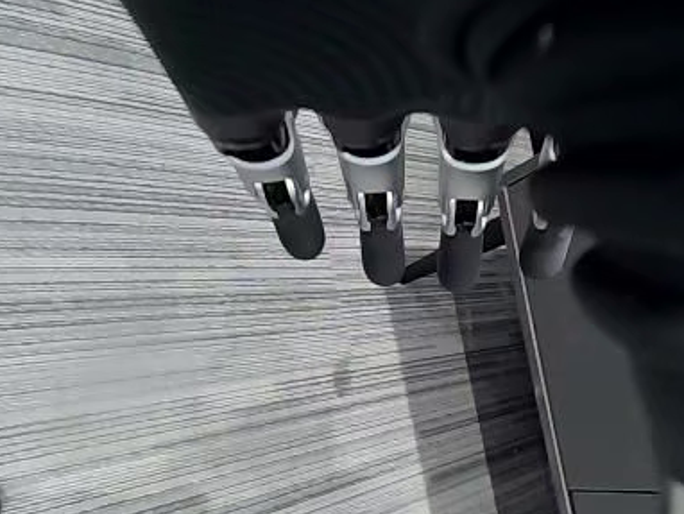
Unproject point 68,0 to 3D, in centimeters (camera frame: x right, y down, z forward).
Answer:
(-27.4, -25.6, 69.4)

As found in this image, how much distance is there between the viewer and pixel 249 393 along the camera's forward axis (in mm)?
657

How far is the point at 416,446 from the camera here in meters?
0.764

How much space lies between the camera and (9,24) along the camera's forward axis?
65.5cm

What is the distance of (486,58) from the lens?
67mm

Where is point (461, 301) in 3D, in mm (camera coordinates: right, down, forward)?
(189, 70, 886)

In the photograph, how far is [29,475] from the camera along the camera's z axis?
20.84 inches

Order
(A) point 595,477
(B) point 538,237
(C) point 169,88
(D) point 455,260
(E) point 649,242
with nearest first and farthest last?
(E) point 649,242
(B) point 538,237
(D) point 455,260
(A) point 595,477
(C) point 169,88

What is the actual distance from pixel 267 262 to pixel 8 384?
0.291 metres

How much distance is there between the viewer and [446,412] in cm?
80.7

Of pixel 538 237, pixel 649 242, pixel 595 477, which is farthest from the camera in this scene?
pixel 595 477

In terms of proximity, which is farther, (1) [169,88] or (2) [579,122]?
(1) [169,88]

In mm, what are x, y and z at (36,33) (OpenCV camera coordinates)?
(-295, -213, 666)

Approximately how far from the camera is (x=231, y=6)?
76mm

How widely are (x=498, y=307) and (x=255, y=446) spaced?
48.6 centimetres

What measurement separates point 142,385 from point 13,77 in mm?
320

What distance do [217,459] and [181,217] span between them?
27.2 centimetres

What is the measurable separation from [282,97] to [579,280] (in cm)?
5.1

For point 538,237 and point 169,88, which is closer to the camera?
point 538,237

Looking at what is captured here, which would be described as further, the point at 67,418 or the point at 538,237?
the point at 67,418

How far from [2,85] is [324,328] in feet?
1.309

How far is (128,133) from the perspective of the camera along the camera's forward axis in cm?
68.5

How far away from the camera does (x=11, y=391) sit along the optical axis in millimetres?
549
